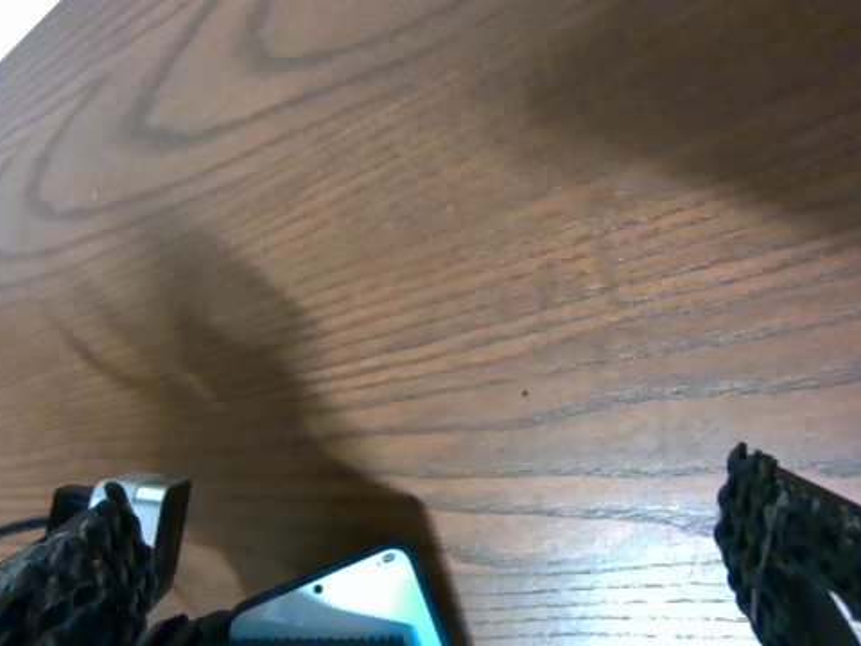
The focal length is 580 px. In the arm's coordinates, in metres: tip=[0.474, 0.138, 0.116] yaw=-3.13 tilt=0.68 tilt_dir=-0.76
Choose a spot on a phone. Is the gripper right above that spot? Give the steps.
Phone: at (359, 602)
Spot straight below the gripper: (592, 428)
Offset right in the picture ~ -0.084 m
Offset up in the picture ~ -0.072 m
Picture right, in the arm's axes = (cos(yaw), sin(yaw)) = (cos(-3.13), sin(-3.13)) = (-1.000, -0.012)
Picture up, in the arm's axes = (-sin(yaw), cos(yaw)) = (0.012, -1.000)
Move = offset right * picture right + offset up * picture up = -0.084 * (-1.000, -0.012) + (-0.072) * (0.012, -1.000) = (0.083, 0.073) m
Target = tip + move = (0.474, 0.138) + (0.083, 0.073) = (0.557, 0.211) m
Length of the move = sqrt(0.083**2 + 0.073**2) = 0.111 m
Lined up (within 0.02 m)? 0.111 >= 0.02, so no
